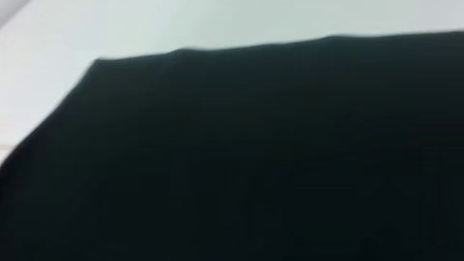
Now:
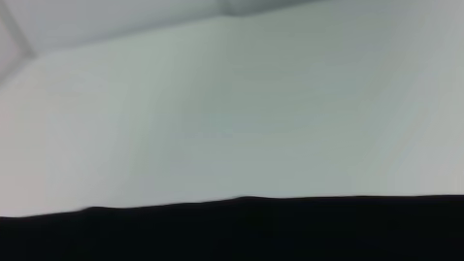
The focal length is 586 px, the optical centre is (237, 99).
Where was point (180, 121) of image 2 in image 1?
out of view
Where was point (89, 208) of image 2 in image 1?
[179, 50]
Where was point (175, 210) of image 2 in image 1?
[261, 51]
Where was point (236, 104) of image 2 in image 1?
out of view
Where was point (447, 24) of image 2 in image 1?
out of view
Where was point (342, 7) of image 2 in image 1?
out of view
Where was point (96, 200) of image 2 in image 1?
[186, 43]
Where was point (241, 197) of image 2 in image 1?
[326, 39]
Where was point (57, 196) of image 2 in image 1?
[150, 40]
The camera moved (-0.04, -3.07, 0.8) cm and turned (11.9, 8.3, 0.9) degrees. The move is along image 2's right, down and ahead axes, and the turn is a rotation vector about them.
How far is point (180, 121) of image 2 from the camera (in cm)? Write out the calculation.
In image 1: out of view, so can't triangulate
Estimated depth ≈ 67.1 cm
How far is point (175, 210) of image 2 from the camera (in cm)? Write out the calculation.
In image 1: (261, 51)
Lens distortion: small
Corrected for the turn = (261, 51) rotated by (-11.9, -8.3, -0.9) degrees = (176, 174)
Shift in y = 174 − 210 = -36 px
Pixels from centre = 174 − 99 = 75 px
Depth = (focal length × move down − pixels from centre × move ahead) ÷ shift = (586 × (-3.07) − 75 × 0.8) ÷ (-36) = (-1799.02 − 60) ÷ (-36) = -1859.02 ÷ (-36) = 51.6 cm
